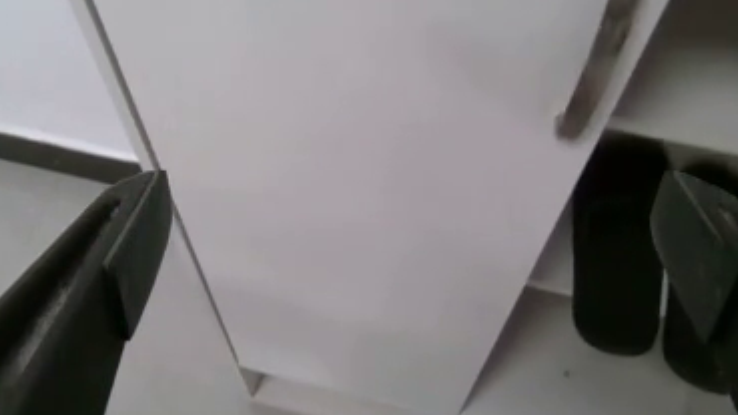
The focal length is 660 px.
Question: Camera-to-point [313, 341] range in meters?
Answer: 0.650

Question: Taking 0.3m as the threshold, is the black slippers at [614, 257] beyond it from the camera? Write 1 for yes and 0 for no.
Answer: 1

Question: Find how much deeper point [696, 5] is than point [554, 39] in this image. (Unit: meters)
Answer: 0.191

